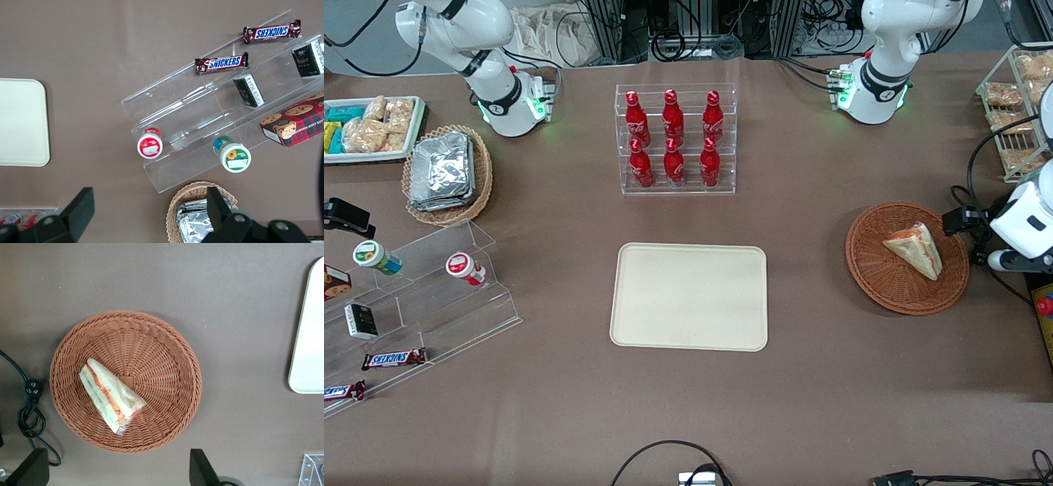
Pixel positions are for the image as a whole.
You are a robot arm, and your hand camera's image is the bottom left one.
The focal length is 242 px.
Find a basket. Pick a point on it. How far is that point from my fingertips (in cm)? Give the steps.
Where the fingertips would meet: pixel (121, 452), depth ≈ 16.3 cm
Basket: pixel (168, 359), depth ≈ 49.1 cm
Ahead = object depth − fingertip depth = 49.1 − 16.3 = 32.8 cm
Right of the fingertips ≈ 7.3 cm
Down from the fingertips ≈ -8.4 cm
Total distance = √(ahead² + right² + down²) = √(32.8² + 7.3² + (-8.4)²) = 34.6 cm
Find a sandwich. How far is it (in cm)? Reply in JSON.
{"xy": [109, 395], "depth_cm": 43.4}
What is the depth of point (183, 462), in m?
0.585
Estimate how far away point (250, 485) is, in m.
0.601
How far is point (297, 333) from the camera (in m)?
0.474
